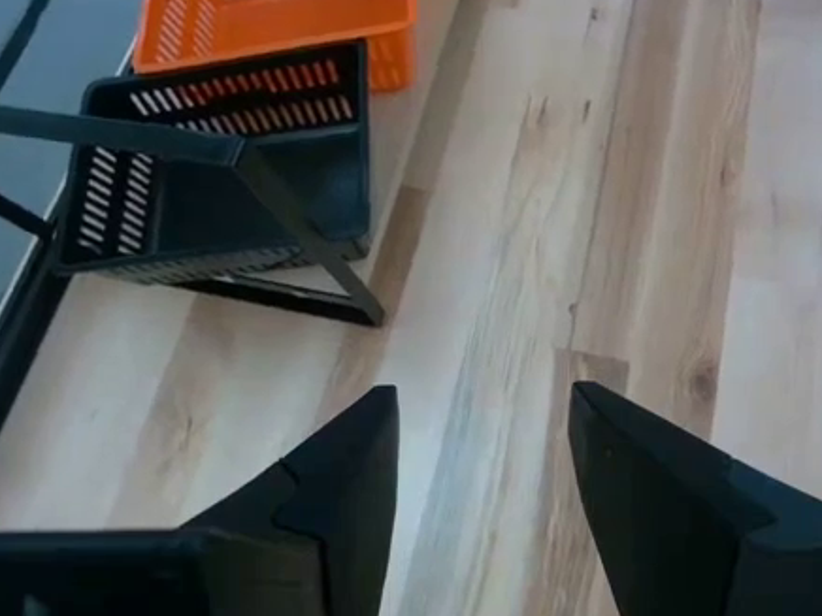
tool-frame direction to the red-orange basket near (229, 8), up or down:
Up.
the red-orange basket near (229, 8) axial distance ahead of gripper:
34.4 cm.
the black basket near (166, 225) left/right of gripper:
Left.
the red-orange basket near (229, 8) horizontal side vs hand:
Left.
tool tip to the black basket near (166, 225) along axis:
24.7 cm.
